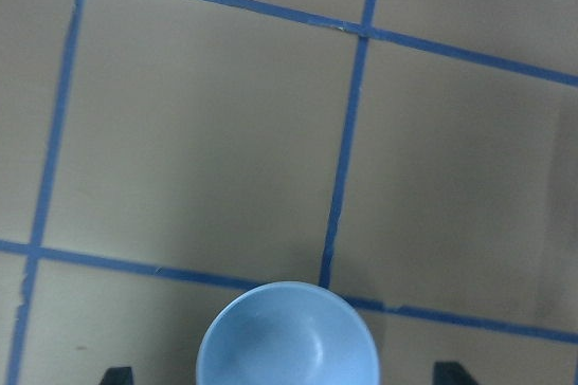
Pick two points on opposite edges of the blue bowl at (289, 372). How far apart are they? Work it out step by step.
Actual size ≈ 13.6 cm
Edge pixels: (197, 367), (378, 367)
Size in pixels = 378 - 197 = 181 px
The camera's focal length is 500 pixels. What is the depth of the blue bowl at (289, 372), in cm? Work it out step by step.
Depth = focal length · actual size / size in pixels = 500 · 13.6 / 181 = 37.6 cm
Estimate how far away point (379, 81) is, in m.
0.42
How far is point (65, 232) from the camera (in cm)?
40.7
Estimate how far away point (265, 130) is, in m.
0.42
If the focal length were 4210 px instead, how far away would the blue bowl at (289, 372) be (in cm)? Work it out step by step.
Depth = focal length · actual size / size in pixels = 4210 · 13.6 / 181 = 316.3 cm
